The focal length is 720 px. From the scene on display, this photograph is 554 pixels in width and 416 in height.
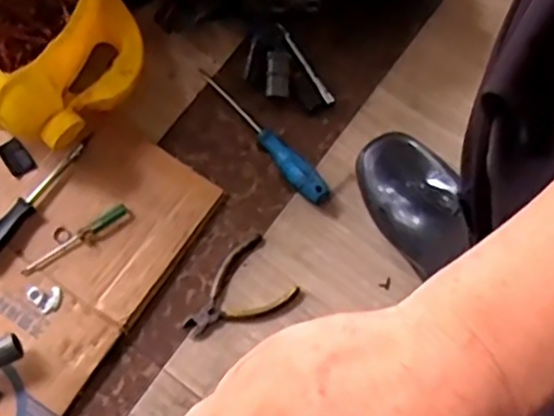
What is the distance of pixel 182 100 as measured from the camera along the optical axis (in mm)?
774

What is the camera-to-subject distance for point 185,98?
77.5 centimetres

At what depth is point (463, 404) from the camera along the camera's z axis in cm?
22.7

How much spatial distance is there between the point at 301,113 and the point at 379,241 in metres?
0.158

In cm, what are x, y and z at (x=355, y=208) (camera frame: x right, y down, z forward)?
(8.2, 0.1, 75.0)

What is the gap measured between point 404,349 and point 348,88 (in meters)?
0.575

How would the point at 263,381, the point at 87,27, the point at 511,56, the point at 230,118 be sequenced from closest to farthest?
the point at 263,381 → the point at 511,56 → the point at 87,27 → the point at 230,118

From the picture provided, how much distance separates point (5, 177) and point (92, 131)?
0.098 m

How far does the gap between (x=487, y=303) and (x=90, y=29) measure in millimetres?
580

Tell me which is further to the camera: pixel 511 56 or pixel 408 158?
pixel 408 158

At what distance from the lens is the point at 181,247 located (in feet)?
2.369

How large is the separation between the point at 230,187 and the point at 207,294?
0.114m

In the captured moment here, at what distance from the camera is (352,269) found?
74.0cm

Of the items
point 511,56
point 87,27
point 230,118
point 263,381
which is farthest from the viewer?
point 230,118

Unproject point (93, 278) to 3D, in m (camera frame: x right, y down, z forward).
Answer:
(-0.180, 0.069, 0.704)

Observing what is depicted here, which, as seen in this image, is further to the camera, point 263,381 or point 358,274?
point 358,274

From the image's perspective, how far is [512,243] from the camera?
0.247m

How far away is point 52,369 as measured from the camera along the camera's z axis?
2.243 ft

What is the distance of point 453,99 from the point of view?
79.3 centimetres

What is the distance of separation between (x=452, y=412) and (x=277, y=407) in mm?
55

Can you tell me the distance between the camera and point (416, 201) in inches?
27.48

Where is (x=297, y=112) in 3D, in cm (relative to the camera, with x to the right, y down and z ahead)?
(2.2, -10.1, 76.1)

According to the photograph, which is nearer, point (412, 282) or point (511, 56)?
point (511, 56)
